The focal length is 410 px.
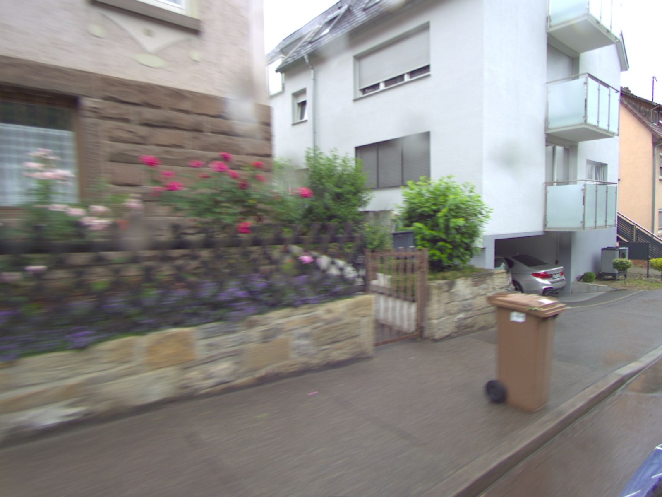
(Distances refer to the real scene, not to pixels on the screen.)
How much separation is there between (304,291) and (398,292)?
219 centimetres

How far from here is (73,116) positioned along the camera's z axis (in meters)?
4.54

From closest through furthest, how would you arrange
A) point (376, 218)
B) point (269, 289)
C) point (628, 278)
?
point (269, 289) < point (376, 218) < point (628, 278)

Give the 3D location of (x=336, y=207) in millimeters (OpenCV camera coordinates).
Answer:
(110, -761, 7969)

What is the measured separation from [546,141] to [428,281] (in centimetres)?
859

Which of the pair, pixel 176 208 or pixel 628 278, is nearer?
pixel 176 208

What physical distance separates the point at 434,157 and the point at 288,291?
25.9 feet

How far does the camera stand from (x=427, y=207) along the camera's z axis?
5.95 meters

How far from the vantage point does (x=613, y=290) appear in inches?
492

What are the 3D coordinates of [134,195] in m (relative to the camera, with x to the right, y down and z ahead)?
(-1.85, -0.48, 3.91)

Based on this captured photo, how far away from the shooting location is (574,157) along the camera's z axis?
530 inches

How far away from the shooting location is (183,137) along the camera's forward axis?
5131 mm

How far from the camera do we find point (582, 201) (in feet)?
36.2

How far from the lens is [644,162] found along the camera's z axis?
1993 centimetres

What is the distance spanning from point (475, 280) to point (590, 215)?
24.1 ft

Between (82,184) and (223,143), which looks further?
(223,143)

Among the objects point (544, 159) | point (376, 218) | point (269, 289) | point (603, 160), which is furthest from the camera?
point (603, 160)

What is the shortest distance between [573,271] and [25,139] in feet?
47.6

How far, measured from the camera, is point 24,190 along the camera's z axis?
13.9 ft

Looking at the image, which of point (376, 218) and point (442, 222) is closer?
point (442, 222)

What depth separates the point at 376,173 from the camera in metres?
12.6

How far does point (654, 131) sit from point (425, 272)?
20.6 m

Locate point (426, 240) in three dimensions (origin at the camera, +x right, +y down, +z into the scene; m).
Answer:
(1.41, -0.11, 6.01)
